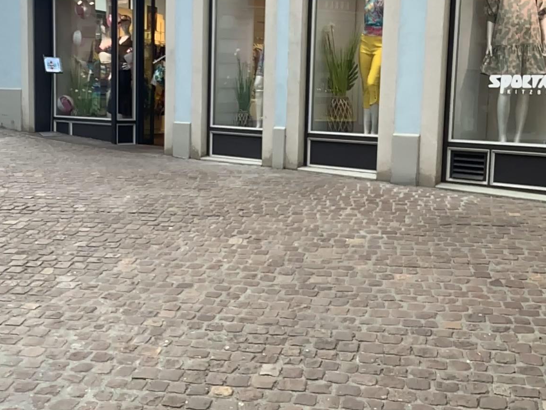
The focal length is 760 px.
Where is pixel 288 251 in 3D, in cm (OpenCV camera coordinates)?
(10, 29, 484)

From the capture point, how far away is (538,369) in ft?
10.6

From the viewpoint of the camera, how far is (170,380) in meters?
3.18

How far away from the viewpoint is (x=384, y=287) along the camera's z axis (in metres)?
4.19

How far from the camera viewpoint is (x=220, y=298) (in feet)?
13.4

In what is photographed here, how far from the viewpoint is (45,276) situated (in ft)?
14.5

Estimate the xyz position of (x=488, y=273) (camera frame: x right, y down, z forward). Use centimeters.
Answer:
(121, 38, 439)

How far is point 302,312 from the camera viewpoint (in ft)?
12.7

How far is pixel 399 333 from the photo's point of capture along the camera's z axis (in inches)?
142

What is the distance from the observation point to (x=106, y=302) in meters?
4.04

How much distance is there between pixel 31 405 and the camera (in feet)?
9.82
